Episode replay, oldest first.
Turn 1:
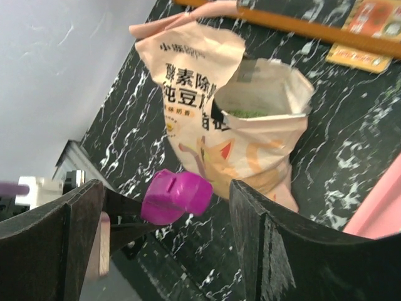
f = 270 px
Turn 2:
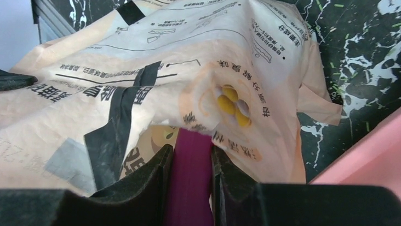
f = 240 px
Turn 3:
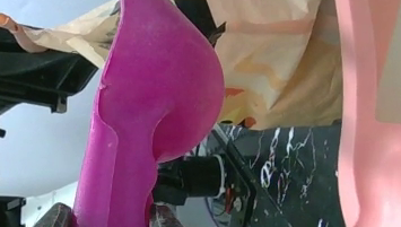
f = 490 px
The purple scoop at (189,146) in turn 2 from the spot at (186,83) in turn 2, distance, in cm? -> 3.1 centimeters
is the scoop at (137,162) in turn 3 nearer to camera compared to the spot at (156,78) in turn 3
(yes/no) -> yes
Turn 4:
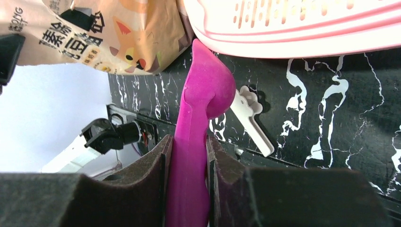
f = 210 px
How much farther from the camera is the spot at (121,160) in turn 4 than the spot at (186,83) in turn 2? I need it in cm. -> 76.2 centimeters
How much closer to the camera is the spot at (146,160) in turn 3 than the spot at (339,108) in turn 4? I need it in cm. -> 6.1 centimeters
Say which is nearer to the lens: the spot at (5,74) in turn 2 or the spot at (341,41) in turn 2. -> the spot at (5,74) in turn 2
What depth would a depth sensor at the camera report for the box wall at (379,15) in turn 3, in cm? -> 25.0 centimeters
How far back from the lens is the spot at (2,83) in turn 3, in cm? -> 43.3 centimeters
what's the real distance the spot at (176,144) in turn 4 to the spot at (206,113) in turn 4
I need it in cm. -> 3.7 centimeters
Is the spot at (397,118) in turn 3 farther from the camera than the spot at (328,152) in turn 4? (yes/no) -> yes
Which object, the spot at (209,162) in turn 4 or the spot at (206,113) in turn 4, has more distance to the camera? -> the spot at (206,113) in turn 4
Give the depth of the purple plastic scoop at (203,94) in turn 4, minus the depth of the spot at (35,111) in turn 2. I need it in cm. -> 3.9 centimeters
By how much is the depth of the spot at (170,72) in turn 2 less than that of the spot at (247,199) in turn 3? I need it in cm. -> 53.3 centimeters
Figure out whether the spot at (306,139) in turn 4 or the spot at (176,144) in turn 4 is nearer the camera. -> the spot at (176,144) in turn 4
